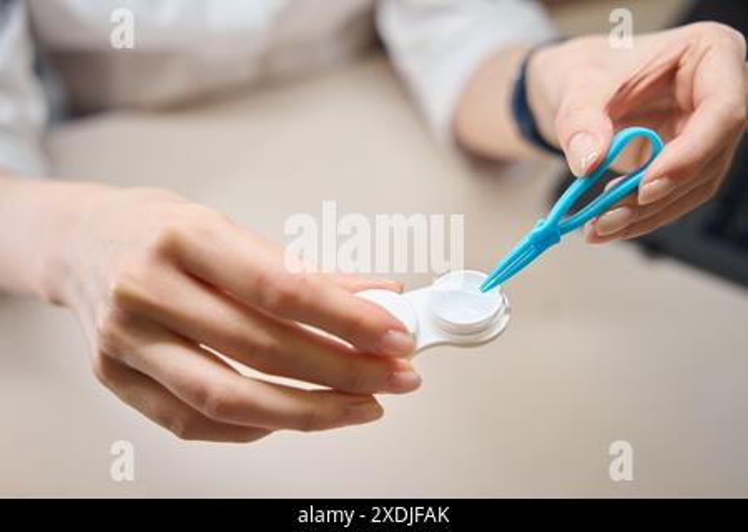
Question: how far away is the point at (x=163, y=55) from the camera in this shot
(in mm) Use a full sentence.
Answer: The point at (x=163, y=55) has a depth from the camera of 587 millimetres.

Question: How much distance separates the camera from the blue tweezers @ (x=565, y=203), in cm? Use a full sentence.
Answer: Seen from the camera, the blue tweezers @ (x=565, y=203) lies at a depth of 40.3 centimetres.

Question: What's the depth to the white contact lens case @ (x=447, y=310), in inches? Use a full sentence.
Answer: The distance from the camera to the white contact lens case @ (x=447, y=310) is 16.6 inches.

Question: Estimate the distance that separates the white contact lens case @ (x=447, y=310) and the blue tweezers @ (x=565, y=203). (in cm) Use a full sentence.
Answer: The blue tweezers @ (x=565, y=203) lies at a distance from the white contact lens case @ (x=447, y=310) of about 5.3 centimetres.

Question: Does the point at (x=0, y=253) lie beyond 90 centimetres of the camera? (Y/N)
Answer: N

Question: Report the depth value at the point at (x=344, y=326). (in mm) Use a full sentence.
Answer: The distance from the camera to the point at (x=344, y=326) is 395 millimetres.

